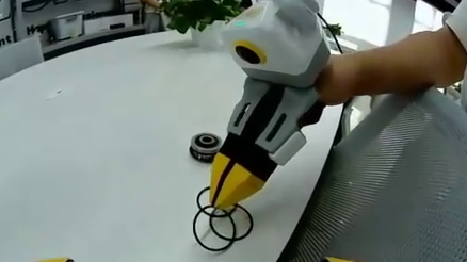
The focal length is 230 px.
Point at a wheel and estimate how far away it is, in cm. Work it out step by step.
Position in the image: (208, 145)
Endpoints: (196, 160), (210, 133)
Span in pixels = √((210 - 196)² + (160 - 133)²) = 30 px
Real span ≈ 4.1 cm
Depth = focal length × real span / span in pixels = 230 × 4.1 / 30 = 31.4 cm
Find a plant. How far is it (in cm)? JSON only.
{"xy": [202, 6], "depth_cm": 73.9}
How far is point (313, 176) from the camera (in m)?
0.28
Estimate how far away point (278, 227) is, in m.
0.22
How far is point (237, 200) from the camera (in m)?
0.19
